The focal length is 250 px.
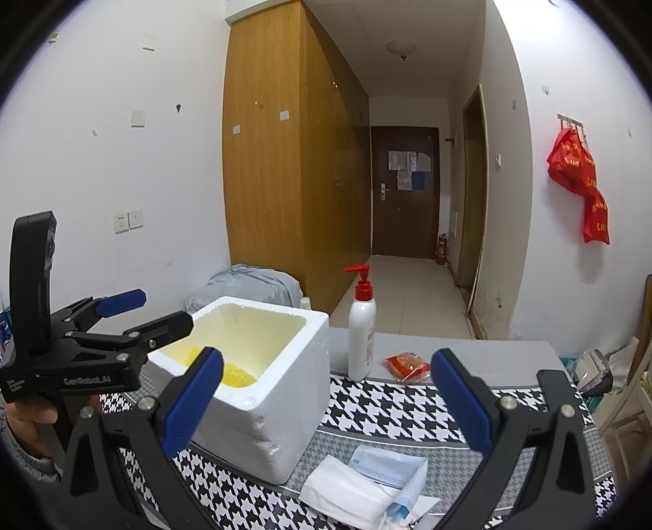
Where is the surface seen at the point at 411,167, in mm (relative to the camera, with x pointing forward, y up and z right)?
(3334, 1645, 1276)

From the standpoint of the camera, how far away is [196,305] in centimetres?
127.2

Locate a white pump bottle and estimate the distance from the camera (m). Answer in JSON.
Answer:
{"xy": [361, 334], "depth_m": 0.377}

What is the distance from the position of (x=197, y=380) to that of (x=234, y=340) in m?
0.306

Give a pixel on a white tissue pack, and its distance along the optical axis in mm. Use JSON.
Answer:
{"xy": [351, 489], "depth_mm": 203}

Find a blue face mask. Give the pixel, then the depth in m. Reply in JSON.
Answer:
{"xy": [387, 465], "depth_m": 0.223}

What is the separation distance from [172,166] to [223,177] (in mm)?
450

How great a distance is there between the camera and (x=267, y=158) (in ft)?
4.531

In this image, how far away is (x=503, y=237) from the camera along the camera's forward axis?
4.340 ft

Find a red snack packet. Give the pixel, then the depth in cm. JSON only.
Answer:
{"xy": [408, 367], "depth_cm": 40.1}

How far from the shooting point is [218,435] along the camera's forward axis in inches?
8.23

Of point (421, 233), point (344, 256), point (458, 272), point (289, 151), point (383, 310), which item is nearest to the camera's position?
point (289, 151)

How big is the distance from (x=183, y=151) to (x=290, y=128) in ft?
2.137

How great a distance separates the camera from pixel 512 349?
0.427 metres

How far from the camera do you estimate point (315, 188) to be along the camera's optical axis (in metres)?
1.590

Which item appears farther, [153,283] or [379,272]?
[379,272]

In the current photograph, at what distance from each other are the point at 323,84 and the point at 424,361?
1942 millimetres

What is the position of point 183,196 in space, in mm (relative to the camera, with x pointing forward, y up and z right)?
(1225, 470, -829)

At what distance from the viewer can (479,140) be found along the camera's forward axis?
1948mm

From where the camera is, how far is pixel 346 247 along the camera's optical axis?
8.247ft

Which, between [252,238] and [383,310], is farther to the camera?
[383,310]
